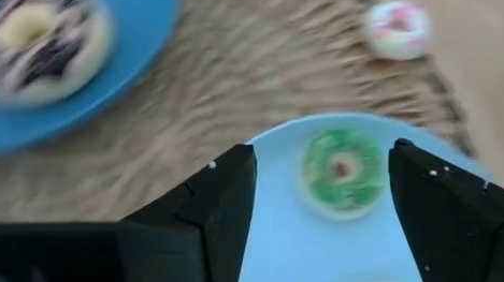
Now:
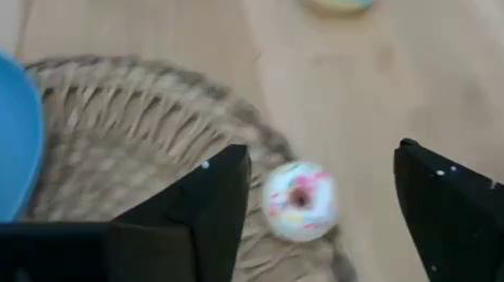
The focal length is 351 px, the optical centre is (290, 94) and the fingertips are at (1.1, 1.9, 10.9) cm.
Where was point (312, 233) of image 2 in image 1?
[413, 49]
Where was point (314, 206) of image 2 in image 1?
[413, 28]
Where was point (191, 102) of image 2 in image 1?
out of view
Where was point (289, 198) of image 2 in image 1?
[390, 23]
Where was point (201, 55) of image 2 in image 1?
out of view
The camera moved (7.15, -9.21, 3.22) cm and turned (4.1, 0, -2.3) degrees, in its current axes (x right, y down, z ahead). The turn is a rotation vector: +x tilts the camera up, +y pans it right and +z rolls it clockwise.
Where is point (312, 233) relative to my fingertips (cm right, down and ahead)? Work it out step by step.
Match in image 1: (413, 49)
Lens distortion: small
With the camera's turn undone = (413, 49) rotated by (-4.1, 0, 2.3) degrees = (413, 79)
Shift in y = 79 - 233 = -154 px
Pixels from centre = 79 - 94 = -15 px
Depth = (focal length × move down - pixels from centre × move ahead) / shift = (351 × (-9.21) - (-15) × 3.22) / (-154) = (-3232.71 - (-48.3)) / (-154) = -3184.41 / (-154) = 20.7 cm
Right of the camera = (x - centre x) × depth / focal length = (312 - 290) × 20.7 / 351 = 1.3 cm
Down from the camera = (y - centre y) × depth / focal length = (233 - 94) × 20.7 / 351 = 8.2 cm
Offset = (right, down, depth) - fingertips = (1.3, 8.2, 20.7) - (1.1, 1.9, 10.9) = (0.2, 6.3, 9.8) cm
Between the fingers? no
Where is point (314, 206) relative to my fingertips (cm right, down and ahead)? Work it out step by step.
Match in image 1: (413, 28)
Lens distortion: small
With the camera's turn undone = (413, 28) rotated by (-4.1, 0, 2.3) degrees = (414, 59)
Shift in y = 59 - 206 = -147 px
Pixels from centre = 59 - 94 = -35 px
Depth = (focal length × move down - pixels from centre × move ahead) / shift = (351 × (-9.21) - (-35) × 3.22) / (-147) = (-3232.71 - (-112.7)) / (-147) = -3120.01 / (-147) = 21.2 cm
Right of the camera = (x - centre x) × depth / focal length = (314 - 290) × 21.2 / 351 = 1.4 cm
Down from the camera = (y - centre y) × depth / focal length = (206 - 94) × 21.2 / 351 = 6.8 cm
Offset = (right, down, depth) - fingertips = (1.4, 6.8, 21.2) - (1.1, 1.9, 10.9) = (0.3, 4.9, 10.3) cm
Between the fingers? no
